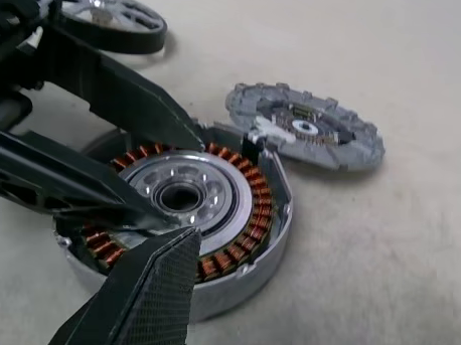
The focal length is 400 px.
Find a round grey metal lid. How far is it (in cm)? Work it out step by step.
Pixel: (319, 130)
Endpoints: (225, 101), (384, 150)
Size in pixels = sqrt((384 - 225)**2 + (150 - 101)**2) = 166 px
True size ~ 7.0 cm
Depth = focal length * true size / size in pixels = 400 * 7.0 / 166 = 16.9 cm
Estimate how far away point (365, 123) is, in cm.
18.2
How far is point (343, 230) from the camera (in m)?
0.150
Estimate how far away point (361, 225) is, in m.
0.154
